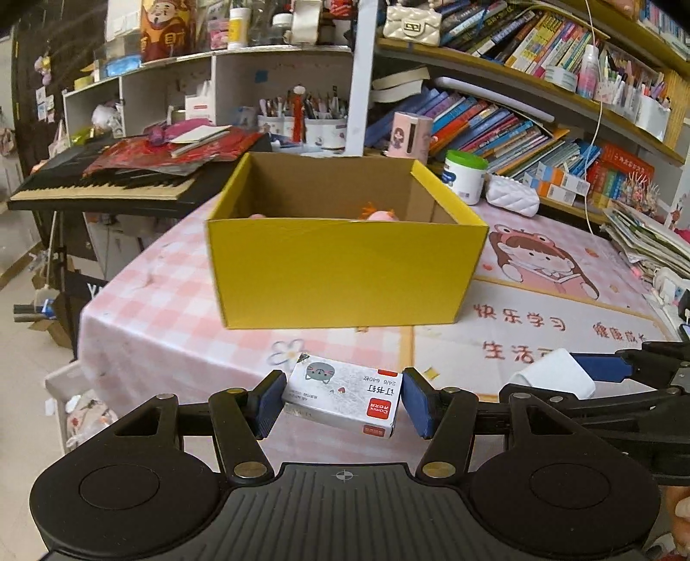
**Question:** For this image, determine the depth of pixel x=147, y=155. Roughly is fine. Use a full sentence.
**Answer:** The camera is separated from pixel x=147, y=155 by 56 centimeters.

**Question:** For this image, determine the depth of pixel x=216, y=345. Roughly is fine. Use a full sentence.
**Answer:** The camera is separated from pixel x=216, y=345 by 28 centimeters.

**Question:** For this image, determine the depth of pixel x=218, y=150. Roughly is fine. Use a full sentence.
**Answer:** The camera is separated from pixel x=218, y=150 by 59 centimeters.

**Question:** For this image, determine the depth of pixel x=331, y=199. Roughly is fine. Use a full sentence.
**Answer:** The camera is separated from pixel x=331, y=199 by 43 centimeters.

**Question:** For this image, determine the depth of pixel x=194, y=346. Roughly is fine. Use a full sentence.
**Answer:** The camera is separated from pixel x=194, y=346 by 27 centimeters.

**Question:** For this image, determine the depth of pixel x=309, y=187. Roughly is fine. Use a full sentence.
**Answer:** The camera is separated from pixel x=309, y=187 by 42 centimeters.

